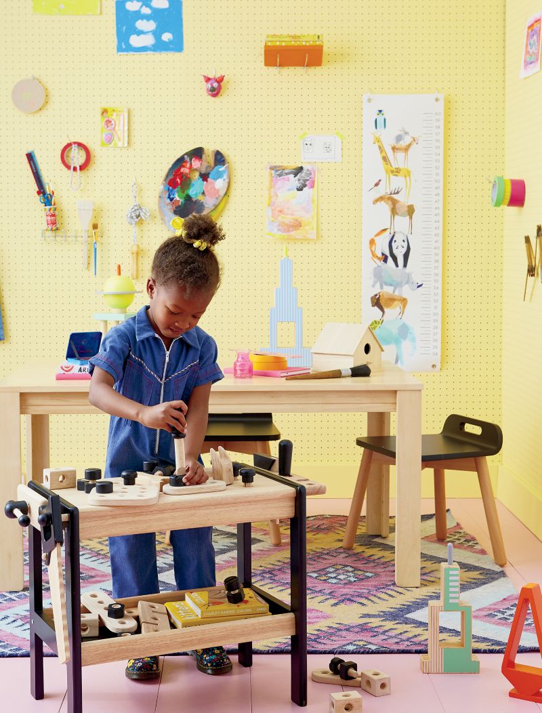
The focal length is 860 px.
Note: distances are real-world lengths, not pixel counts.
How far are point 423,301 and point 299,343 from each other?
0.72 meters

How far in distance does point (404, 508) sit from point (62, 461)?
1943 mm

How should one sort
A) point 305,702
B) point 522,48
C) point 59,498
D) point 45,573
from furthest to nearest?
point 522,48 > point 45,573 > point 305,702 > point 59,498

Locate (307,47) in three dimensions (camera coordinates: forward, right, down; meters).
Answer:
(3.93, 0.17, -1.40)

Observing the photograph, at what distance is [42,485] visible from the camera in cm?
199

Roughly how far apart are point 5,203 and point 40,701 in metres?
2.64

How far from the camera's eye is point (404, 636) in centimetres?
254

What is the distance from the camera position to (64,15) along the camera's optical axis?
4062 mm

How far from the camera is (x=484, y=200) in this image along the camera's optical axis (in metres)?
4.18

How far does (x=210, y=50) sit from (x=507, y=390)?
215cm

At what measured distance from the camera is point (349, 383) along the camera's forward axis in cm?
299

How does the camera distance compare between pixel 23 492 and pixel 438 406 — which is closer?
pixel 23 492

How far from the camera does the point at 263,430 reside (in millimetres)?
3447

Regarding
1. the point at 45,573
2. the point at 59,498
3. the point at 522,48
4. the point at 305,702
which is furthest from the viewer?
the point at 522,48

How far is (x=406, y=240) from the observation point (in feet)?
13.7

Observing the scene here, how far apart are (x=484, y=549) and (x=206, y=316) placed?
170 cm

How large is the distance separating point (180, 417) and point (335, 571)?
1.40 metres

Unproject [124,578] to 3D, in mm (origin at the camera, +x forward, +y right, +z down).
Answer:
(2328, -395, 597)

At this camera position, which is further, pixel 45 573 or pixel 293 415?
pixel 293 415

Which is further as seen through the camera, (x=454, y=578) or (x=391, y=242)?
(x=391, y=242)

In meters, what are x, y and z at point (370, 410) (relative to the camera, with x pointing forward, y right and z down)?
(3.00, 0.35, 0.19)

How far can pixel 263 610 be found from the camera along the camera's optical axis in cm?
211

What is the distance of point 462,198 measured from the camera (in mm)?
4180
